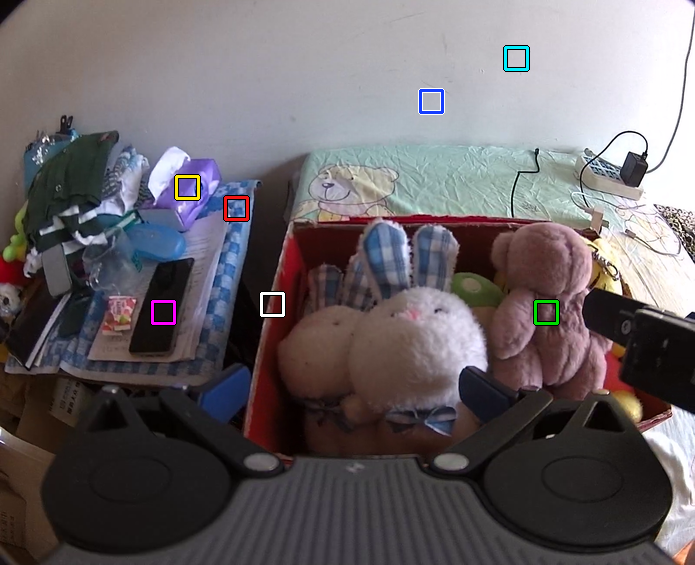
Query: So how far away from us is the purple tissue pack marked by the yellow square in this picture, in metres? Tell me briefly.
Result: 0.474 m, roughly.
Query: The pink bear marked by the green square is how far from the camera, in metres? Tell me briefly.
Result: Somewhere near 0.169 m.
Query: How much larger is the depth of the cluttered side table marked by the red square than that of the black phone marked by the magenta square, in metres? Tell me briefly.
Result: 0.138 m more distance.
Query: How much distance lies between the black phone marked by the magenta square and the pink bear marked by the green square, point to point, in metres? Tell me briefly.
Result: That's roughly 0.424 m.
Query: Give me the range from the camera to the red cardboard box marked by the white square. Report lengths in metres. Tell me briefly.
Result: It's 0.209 m away.
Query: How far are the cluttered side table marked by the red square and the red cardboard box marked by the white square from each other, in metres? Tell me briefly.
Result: I'd say 0.368 m.
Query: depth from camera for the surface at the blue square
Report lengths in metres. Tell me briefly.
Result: That's 0.531 m.
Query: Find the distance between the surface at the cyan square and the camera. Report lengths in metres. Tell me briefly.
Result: Maybe 0.441 m.
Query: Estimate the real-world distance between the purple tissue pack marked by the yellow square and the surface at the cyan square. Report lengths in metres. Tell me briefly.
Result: Approximately 0.645 m.
